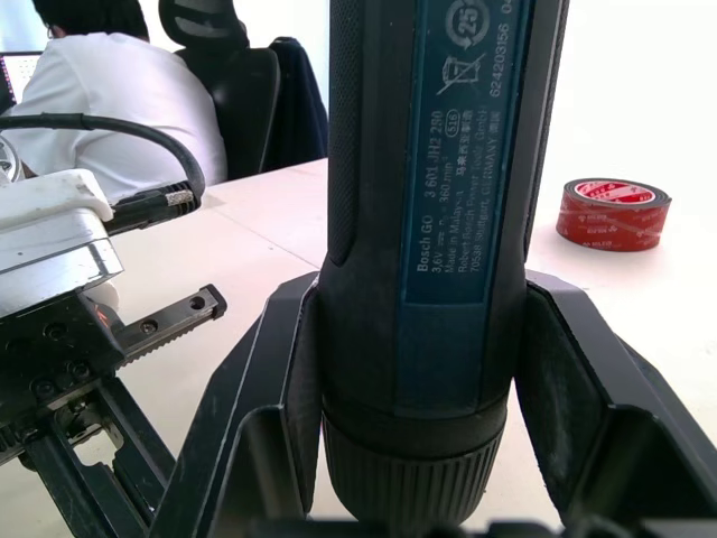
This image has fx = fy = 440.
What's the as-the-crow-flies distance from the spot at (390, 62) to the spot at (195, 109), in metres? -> Around 0.954 m, point to point.
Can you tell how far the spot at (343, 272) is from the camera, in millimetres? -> Depth: 73 mm.
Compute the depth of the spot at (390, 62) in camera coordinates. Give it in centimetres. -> About 6.0 cm from the camera.
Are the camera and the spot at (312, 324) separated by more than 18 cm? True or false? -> False
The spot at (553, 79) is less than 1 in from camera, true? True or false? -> False
